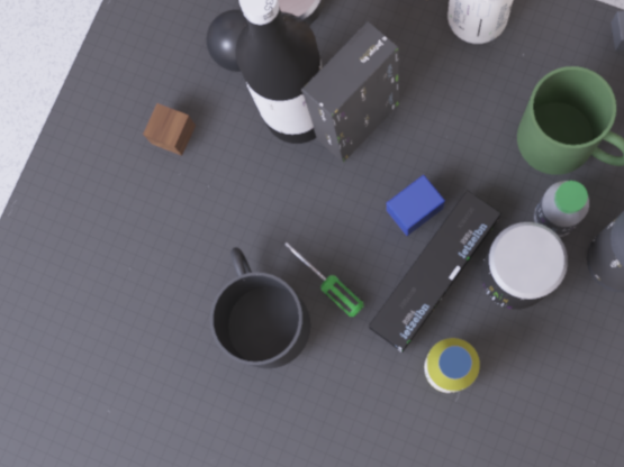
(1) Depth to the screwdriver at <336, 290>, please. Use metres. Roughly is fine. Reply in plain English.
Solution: The screwdriver at <336, 290> lies at roughly 1.02 m from the camera.
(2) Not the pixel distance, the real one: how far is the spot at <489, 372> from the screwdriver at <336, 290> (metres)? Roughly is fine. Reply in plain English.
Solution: The distance from the spot at <489, 372> to the screwdriver at <336, 290> is 0.18 m.
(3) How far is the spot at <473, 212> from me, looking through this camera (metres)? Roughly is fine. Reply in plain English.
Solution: Looking through the camera, the spot at <473, 212> is about 1.01 m away.
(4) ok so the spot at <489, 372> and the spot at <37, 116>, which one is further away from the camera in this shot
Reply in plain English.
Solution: Between the spot at <489, 372> and the spot at <37, 116>, the one lying at greater depth is the spot at <37, 116>.
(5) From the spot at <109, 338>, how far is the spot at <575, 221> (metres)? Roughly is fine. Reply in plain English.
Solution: The straight-line distance between the spot at <109, 338> and the spot at <575, 221> is 0.51 m.
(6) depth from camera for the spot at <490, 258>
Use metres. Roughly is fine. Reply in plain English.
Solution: The spot at <490, 258> has a depth from the camera of 0.93 m.
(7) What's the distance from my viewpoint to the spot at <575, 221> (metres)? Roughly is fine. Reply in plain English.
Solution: From the lens, the spot at <575, 221> is about 0.96 m away.
